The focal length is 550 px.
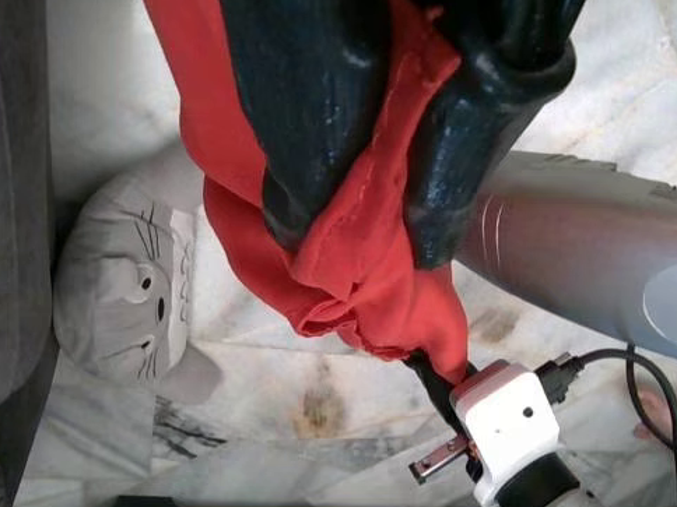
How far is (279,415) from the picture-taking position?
119.5 centimetres

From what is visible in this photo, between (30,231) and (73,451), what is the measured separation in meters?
0.79

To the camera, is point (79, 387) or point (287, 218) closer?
point (287, 218)

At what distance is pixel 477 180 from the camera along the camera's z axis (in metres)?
0.06

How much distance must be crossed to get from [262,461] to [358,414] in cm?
25.6

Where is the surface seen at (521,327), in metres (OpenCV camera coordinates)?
(0.389, 0.159, 1.168)

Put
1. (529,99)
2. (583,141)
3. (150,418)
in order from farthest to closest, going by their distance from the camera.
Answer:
(150,418) → (583,141) → (529,99)

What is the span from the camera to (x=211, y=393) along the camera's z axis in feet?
3.66

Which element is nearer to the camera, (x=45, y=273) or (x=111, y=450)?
(x=45, y=273)

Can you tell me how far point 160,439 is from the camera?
3.872 ft

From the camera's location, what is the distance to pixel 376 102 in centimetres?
5.9

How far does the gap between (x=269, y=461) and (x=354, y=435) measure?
0.21 metres

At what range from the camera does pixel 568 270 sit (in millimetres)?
309

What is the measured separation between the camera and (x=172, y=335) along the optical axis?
0.94 metres

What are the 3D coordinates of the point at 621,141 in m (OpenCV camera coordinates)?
(0.504, -0.198, 0.984)

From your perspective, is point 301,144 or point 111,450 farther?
point 111,450

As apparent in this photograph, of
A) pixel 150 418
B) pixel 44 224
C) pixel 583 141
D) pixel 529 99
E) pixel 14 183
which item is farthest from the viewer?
pixel 150 418

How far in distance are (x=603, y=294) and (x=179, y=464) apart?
3.782ft

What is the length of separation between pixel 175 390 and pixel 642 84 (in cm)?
99.7

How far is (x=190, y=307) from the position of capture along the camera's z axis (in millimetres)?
1006

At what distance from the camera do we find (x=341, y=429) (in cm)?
124.7

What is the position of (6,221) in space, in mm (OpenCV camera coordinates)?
(-301, -29, 505)

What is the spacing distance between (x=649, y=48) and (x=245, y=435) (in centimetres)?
106.9
